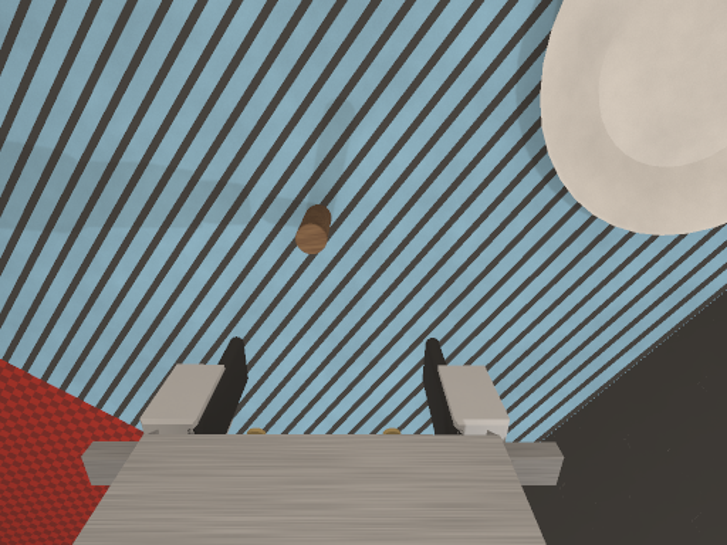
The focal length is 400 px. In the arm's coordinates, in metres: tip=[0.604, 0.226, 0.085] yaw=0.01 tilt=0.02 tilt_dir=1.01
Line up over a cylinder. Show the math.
Cylinder: pixel (314, 230)
Where the gripper would land: (344, 230)
Gap right in the picture ≈ -0.018 m
Gap up in the picture ≈ 0.016 m
Picture right, in the arm's axes = (cos(yaw), sin(yaw)) = (cos(0.01), sin(0.01)) = (1.000, 0.010)
Picture up, in the arm's axes = (-sin(yaw), cos(yaw)) = (-0.010, 1.000)
Move = gap right × picture right + gap up × picture up = -0.018 × (1.000, 0.010) + 0.016 × (-0.010, 1.000) = (-0.018, 0.016) m
New position = tip + move = (0.604, 0.226) + (-0.018, 0.016) = (0.586, 0.242) m
Distance to move = √((-0.018)² + 0.016²) = 0.024 m
Lined up before moving (within 0.02 m)? 0.024 ≥ 0.02, so no
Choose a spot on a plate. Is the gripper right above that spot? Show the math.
Plate: pixel (639, 111)
Where the gripper would land: (344, 230)
Gap right in the picture ≈ 0.204 m
Gap up in the picture ≈ 0.088 m
Picture right, in the arm's axes = (cos(yaw), sin(yaw)) = (cos(0.01), sin(0.01)) = (1.000, 0.010)
Picture up, in the arm's axes = (-sin(yaw), cos(yaw)) = (-0.010, 1.000)
Move = gap right × picture right + gap up × picture up = 0.204 × (1.000, 0.010) + 0.088 × (-0.010, 1.000) = (0.203, 0.090) m
New position = tip + move = (0.604, 0.226) + (0.203, 0.090) = (0.807, 0.316) m
Distance to move = √(0.203² + 0.090²) = 0.222 m
Lined up (within 0.02 m)? 0.222 ≥ 0.02, so no
